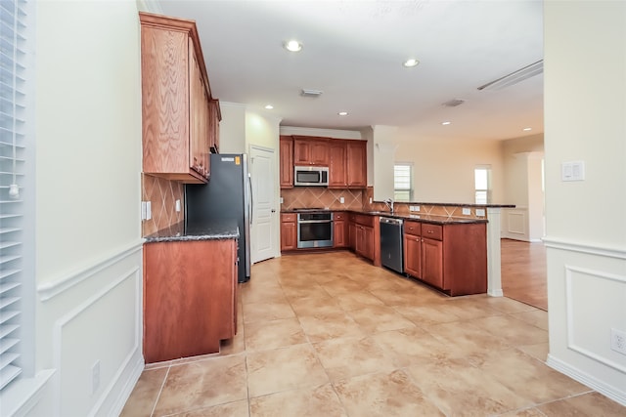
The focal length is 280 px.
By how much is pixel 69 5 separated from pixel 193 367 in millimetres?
1948

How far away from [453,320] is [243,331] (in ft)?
5.97

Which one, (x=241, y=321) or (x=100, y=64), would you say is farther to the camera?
(x=241, y=321)

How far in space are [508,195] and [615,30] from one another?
681 cm

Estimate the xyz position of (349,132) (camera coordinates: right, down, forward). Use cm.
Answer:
(81, -169, 623)

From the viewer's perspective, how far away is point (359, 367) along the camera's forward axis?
5.86 feet

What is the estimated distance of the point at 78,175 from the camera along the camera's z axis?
1.11 metres

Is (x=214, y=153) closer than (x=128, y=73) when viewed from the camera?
No

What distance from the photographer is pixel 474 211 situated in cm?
328

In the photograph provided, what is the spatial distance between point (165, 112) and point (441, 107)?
4.26 m

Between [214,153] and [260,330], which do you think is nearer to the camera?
[260,330]

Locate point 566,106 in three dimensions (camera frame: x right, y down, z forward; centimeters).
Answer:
(152, -61, 168)

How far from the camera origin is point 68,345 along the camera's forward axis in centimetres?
104

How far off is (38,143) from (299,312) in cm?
229

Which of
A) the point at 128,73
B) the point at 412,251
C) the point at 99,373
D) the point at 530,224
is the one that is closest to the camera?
the point at 99,373

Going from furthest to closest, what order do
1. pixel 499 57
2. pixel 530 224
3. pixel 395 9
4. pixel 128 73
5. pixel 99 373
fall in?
pixel 530 224
pixel 499 57
pixel 395 9
pixel 128 73
pixel 99 373

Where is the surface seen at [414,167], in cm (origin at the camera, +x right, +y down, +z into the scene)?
(248, -101, 689)

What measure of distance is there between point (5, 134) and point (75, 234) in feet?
1.47

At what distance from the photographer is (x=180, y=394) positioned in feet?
5.11

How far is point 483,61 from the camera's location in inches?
120

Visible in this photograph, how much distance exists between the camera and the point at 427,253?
3.34 meters

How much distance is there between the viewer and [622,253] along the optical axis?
144 cm

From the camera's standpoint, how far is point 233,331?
79.1 inches
